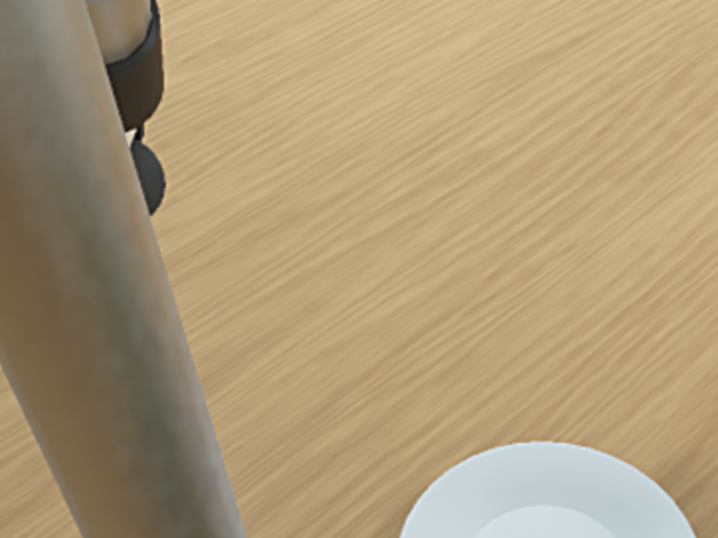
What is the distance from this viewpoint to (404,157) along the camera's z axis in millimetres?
1037

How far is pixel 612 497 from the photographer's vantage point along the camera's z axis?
27.74 inches

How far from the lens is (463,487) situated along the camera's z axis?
2.353 ft

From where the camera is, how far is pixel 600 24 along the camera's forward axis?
3.917 feet

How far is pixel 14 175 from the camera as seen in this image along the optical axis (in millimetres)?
258
